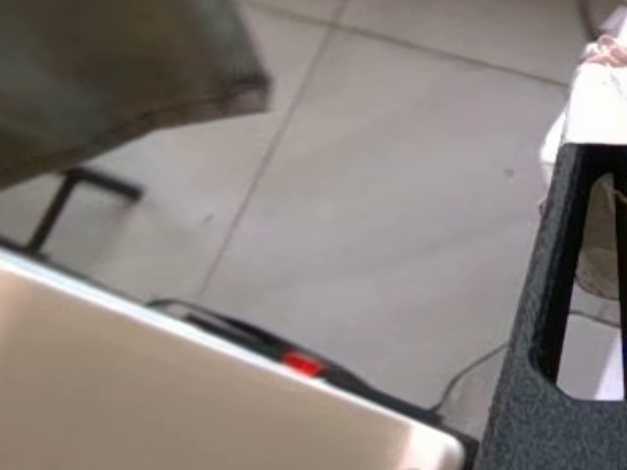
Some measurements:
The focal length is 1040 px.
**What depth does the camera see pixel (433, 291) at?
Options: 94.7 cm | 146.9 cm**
146.9 cm

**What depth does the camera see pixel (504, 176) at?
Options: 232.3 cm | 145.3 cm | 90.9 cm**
145.3 cm

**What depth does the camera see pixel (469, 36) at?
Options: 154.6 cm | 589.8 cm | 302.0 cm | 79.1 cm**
154.6 cm

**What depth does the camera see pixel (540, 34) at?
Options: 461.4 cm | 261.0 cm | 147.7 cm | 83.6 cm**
147.7 cm

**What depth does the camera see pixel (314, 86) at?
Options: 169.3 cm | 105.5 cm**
169.3 cm

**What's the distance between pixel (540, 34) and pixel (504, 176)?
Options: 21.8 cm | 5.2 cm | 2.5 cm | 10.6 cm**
21.8 cm

